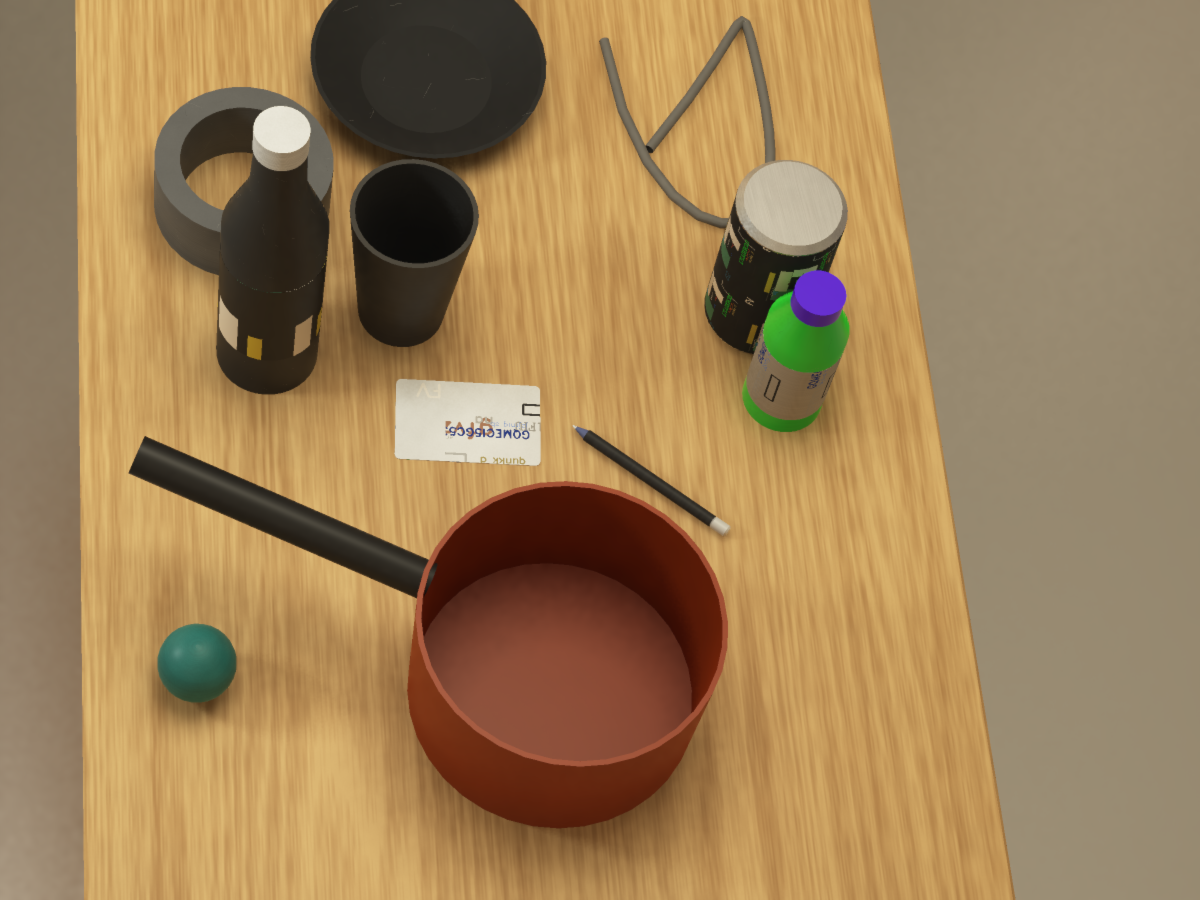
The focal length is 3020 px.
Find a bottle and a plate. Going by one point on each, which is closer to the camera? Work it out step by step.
Bottle: at (272, 262), depth ~ 165.8 cm
Plate: at (429, 72), depth ~ 190.3 cm
Comparison: 165.8 < 190.3
Answer: bottle
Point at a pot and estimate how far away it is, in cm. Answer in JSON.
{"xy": [527, 635], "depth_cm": 172.5}
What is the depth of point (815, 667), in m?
1.743
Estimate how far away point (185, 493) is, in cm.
162.0
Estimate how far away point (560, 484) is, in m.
1.670
